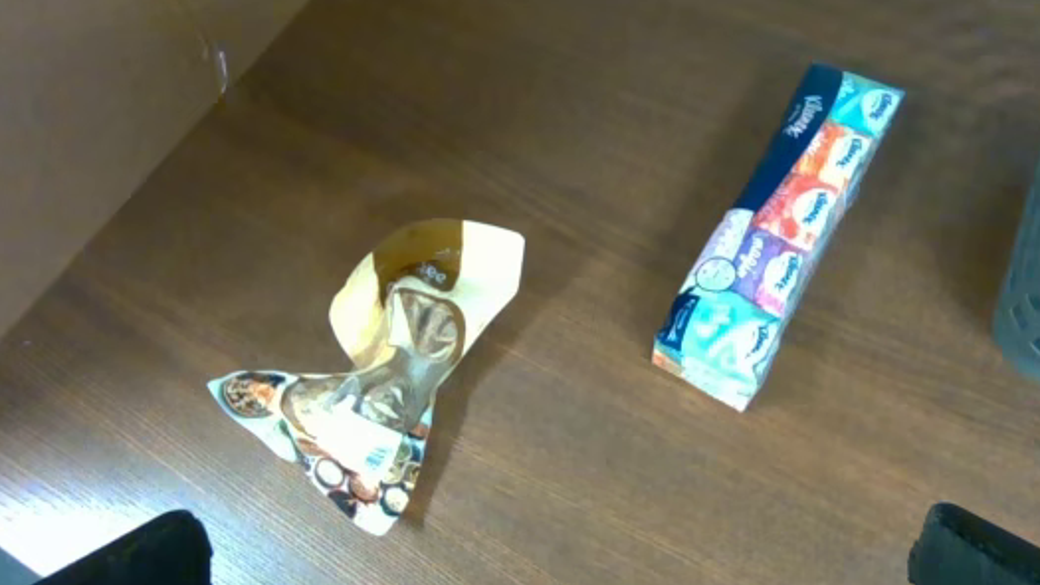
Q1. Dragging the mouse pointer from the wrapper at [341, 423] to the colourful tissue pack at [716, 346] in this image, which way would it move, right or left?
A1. right

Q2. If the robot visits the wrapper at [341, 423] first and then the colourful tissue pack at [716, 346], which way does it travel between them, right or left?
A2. right

